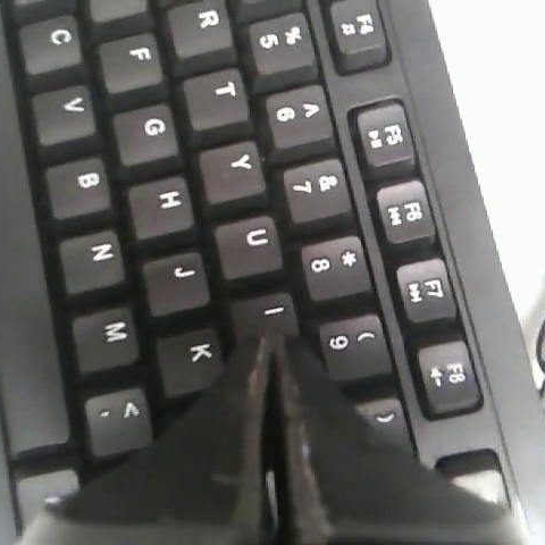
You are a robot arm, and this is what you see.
(1) Should the TCP slide left or right to align with the keyboard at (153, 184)?
Solution: left
(2) What distance along the pointing axis separates the jaws from the keyboard, in mm? No need to be exact.
Solution: 32 millimeters
(3) To aim at the keyboard, must I shift up or down in what my camera sees?
Solution: up
